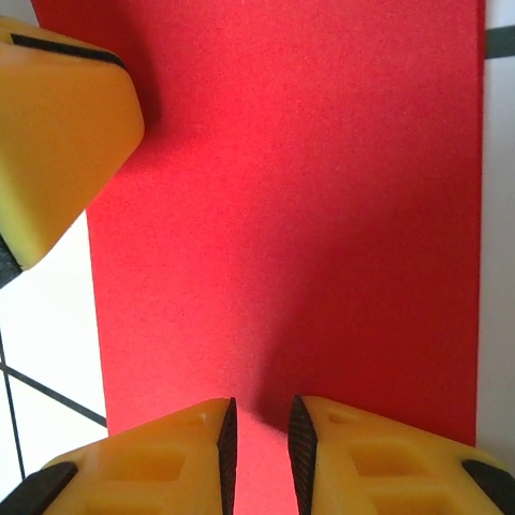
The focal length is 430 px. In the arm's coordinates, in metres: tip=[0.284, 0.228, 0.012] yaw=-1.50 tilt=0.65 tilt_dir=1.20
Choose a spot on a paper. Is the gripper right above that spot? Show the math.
Paper: at (291, 215)
Going straight down, the gripper lands at: (275, 411)
Offset right in the picture ≈ 0.005 m
Offset up in the picture ≈ 0.045 m
Picture right, in the arm's axes = (cos(yaw), sin(yaw)) = (cos(-1.50), sin(-1.50)) = (0.071, -0.997)
Picture up, in the arm's axes = (-sin(yaw), cos(yaw)) = (0.997, 0.071)
Move = offset right × picture right + offset up × picture up = 0.005 × (0.071, -0.997) + 0.045 × (0.997, 0.071) = (0.045, -0.002) m
Target = tip + move = (0.284, 0.228) + (0.045, -0.002) = (0.329, 0.226) m
Length of the move = √(0.045² + (-0.002)²) = 0.045 m
Lined up (within 0.02 m)? 0.045 ≥ 0.02, so no
